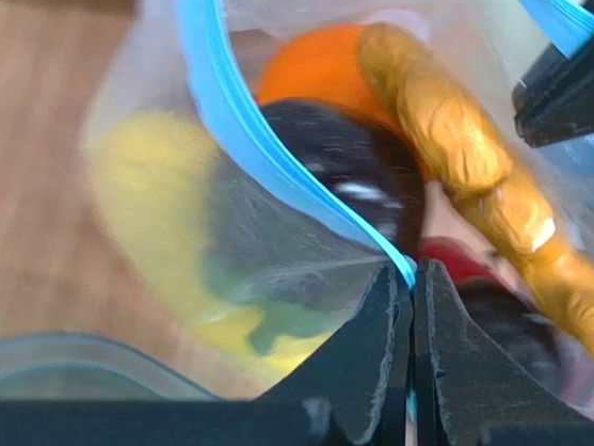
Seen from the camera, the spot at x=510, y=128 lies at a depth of 0.173 metres.
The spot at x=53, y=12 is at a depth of 0.416 metres.
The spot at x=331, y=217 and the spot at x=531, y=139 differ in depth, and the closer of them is the spot at x=331, y=217.
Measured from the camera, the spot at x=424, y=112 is 0.166 metres away.
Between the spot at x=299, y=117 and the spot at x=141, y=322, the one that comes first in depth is the spot at x=299, y=117.
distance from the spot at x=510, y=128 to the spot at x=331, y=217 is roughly 0.062 metres
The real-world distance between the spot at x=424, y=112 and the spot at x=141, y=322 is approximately 0.283 metres.
